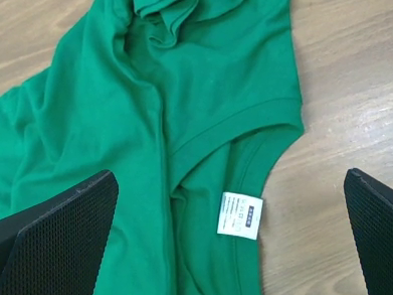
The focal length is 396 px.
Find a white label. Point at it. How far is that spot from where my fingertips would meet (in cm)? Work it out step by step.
Where the fingertips would meet: at (228, 179), depth ≈ 14.9 cm
White label: at (242, 215), depth ≈ 28.8 cm
Forward = object depth - fingertip depth = 28.8 - 14.9 = 13.9 cm
Right of the fingertips ≈ 0.5 cm
Down from the fingertips ≈ 4.5 cm
Straight-line distance = sqrt(forward^2 + right^2 + down^2) = sqrt(13.9^2 + 0.5^2 + 4.5^2) = 14.6 cm
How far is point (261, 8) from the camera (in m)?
0.31
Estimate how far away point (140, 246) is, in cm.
30.2
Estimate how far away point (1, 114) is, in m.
0.35
